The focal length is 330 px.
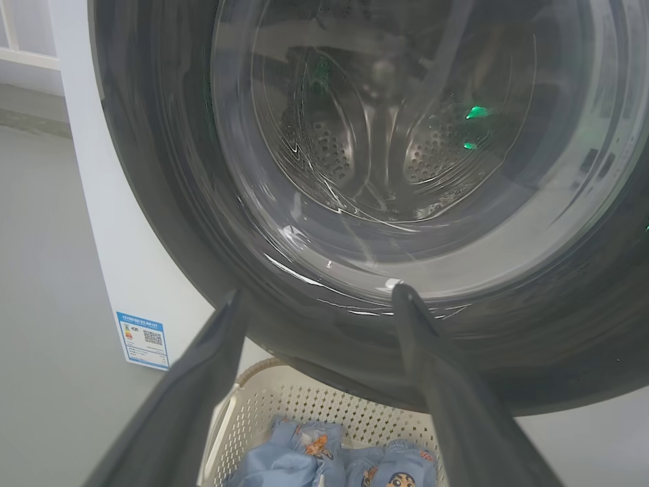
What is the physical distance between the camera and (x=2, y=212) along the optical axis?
80.2cm

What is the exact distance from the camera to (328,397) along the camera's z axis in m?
0.464

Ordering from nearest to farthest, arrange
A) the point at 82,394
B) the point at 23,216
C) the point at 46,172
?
the point at 82,394 → the point at 23,216 → the point at 46,172

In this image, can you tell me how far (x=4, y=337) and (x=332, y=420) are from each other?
1.839 ft

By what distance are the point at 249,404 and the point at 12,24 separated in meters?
1.480

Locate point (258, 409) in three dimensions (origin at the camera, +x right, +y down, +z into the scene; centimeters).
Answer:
(-9.3, 23.5, 45.7)

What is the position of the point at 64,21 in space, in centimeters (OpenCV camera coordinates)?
(-21.6, -18.5, 27.6)

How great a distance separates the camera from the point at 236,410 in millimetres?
396

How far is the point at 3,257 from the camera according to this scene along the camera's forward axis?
0.684 meters

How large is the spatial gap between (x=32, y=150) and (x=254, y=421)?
120.2 cm

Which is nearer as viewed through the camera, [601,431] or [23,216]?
[601,431]

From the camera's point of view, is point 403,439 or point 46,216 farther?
point 46,216

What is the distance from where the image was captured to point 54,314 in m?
0.591

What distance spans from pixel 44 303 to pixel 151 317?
1.070 feet

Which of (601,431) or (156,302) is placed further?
(601,431)

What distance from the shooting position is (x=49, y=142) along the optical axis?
1162 mm

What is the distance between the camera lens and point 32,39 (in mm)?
1110

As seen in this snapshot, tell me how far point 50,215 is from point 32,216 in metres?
0.036

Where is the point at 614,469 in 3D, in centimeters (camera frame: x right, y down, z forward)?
(51.5, 40.0, 53.4)

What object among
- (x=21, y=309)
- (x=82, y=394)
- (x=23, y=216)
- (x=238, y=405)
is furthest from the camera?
(x=23, y=216)

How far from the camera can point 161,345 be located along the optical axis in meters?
0.481

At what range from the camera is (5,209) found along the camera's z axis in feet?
2.668

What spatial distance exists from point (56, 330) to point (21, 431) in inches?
7.20
